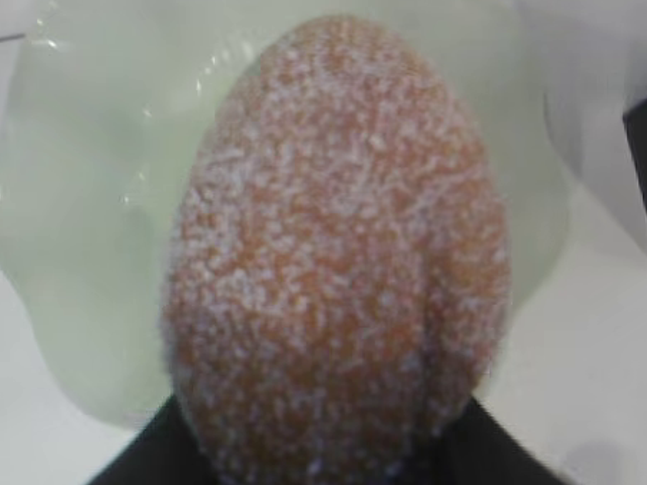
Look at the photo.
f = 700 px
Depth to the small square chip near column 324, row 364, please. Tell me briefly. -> I don't see a small square chip.
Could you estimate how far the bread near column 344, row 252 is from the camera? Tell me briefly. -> Approximately 79 mm.
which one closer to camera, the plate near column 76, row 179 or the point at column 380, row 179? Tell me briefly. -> Closer: the point at column 380, row 179
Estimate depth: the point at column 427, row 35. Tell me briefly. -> It's 280 mm away.
